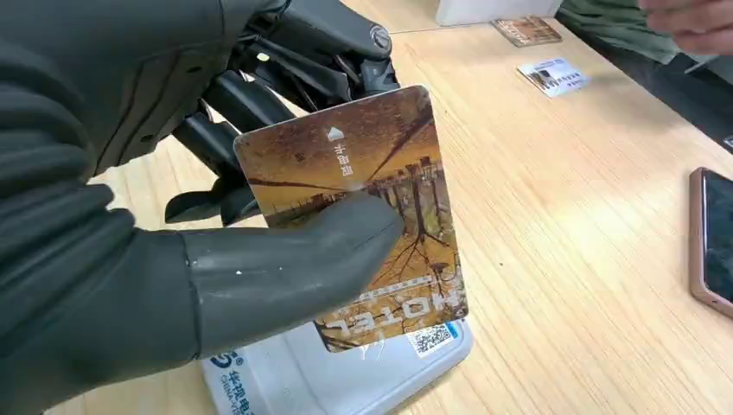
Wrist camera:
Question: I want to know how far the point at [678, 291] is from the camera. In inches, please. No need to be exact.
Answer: about 11 in

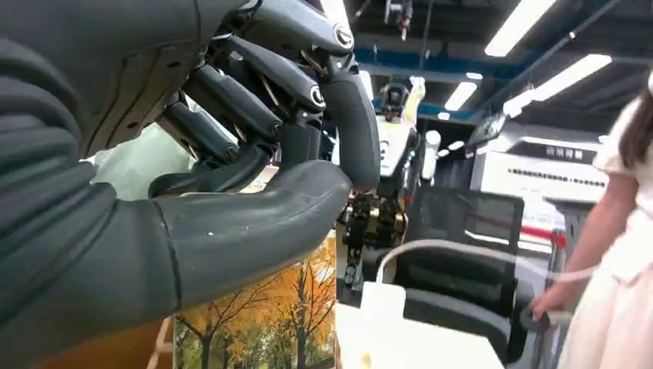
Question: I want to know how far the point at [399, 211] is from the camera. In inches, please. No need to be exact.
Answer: about 87 in

